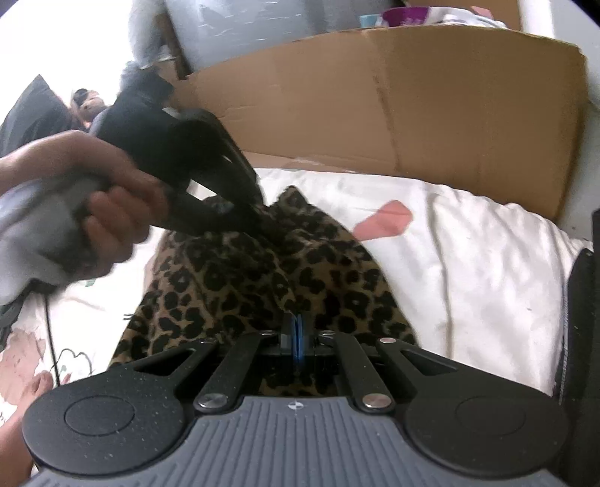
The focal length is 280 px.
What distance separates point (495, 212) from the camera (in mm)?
224

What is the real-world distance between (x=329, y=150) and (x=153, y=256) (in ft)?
1.016

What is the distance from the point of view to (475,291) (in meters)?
0.193

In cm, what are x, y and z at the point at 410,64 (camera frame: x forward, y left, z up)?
(21.5, -11.3, 18.9)

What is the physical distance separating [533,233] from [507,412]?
239mm

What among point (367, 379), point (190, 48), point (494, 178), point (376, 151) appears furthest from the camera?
point (190, 48)

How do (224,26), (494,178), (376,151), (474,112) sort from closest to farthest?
(474,112)
(494,178)
(376,151)
(224,26)

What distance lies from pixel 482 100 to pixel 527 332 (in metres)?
0.208

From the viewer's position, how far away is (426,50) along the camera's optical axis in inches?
7.49

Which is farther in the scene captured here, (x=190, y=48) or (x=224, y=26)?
(x=190, y=48)

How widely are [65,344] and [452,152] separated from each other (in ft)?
1.859

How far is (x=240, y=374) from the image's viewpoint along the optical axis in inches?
2.63

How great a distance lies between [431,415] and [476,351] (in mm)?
153

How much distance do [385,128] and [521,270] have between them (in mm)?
230

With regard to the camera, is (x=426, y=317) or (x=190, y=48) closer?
(x=426, y=317)

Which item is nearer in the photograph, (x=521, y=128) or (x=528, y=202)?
(x=521, y=128)

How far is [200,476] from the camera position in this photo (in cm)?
3.4

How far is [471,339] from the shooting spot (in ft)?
0.550

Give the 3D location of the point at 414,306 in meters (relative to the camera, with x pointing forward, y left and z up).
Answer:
(0.203, -0.092, -0.042)

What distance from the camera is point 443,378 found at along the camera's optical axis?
6.1cm

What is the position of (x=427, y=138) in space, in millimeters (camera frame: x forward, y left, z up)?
(278, -150, 133)

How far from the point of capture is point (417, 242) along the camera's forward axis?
0.246 m

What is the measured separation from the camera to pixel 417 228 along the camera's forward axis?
0.841ft
